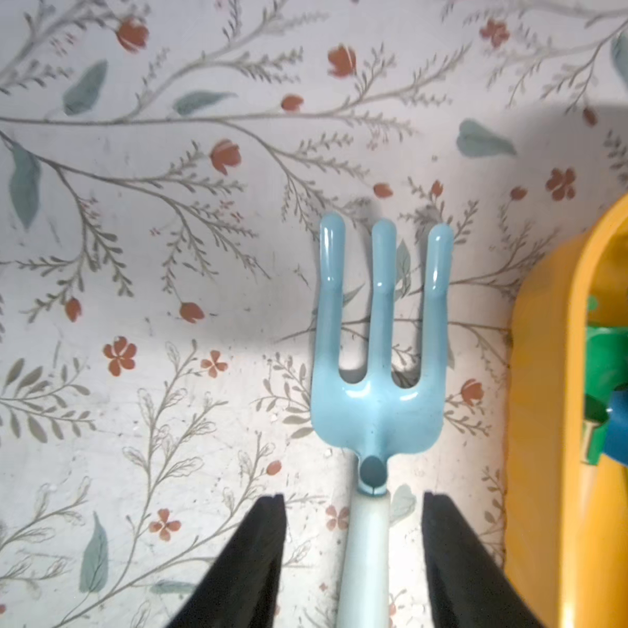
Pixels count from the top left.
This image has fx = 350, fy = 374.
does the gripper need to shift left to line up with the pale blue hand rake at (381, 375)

no

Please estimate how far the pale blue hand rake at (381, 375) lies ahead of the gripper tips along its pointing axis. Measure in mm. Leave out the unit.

75

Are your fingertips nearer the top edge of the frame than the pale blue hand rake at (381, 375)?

no

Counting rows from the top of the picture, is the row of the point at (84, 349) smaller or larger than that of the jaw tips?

smaller

